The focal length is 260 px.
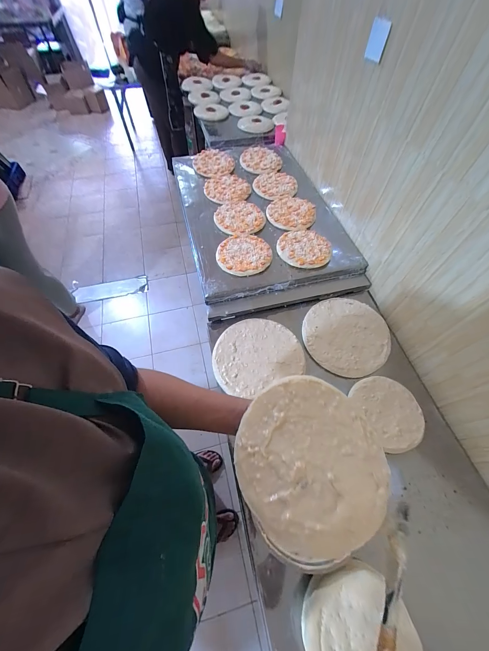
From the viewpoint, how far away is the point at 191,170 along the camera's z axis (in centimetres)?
119.0

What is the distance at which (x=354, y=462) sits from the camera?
12.84 inches

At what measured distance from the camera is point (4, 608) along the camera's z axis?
125 millimetres

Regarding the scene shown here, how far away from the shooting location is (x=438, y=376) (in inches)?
29.27

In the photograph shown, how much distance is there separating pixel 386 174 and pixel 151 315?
1.470m

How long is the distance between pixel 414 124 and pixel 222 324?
76.3cm

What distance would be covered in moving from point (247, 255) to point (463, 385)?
737mm

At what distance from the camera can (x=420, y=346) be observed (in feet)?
2.575

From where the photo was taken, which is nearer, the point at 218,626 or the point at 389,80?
the point at 389,80

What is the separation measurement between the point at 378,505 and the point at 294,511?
0.333 ft

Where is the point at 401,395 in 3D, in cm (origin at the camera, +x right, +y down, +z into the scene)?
(45.4, 20.4, 74.2)

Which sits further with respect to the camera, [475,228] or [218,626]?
[218,626]

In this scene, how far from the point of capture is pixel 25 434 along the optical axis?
0.166 meters

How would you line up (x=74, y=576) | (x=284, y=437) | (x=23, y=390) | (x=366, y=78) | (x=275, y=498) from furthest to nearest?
1. (x=366, y=78)
2. (x=284, y=437)
3. (x=275, y=498)
4. (x=23, y=390)
5. (x=74, y=576)

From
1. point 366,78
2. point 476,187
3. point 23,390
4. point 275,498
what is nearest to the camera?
point 23,390

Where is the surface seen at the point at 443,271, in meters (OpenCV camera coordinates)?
(0.509, -0.139, 0.656)

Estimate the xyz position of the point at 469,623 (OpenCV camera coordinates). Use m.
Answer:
(0.532, 0.706, 0.604)

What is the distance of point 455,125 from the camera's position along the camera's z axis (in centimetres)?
57.1

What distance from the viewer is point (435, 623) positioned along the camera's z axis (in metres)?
0.636

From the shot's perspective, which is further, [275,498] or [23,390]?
[275,498]

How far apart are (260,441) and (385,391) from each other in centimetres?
55.8

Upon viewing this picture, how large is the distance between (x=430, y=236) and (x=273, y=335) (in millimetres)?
505

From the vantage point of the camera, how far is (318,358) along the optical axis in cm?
80.3
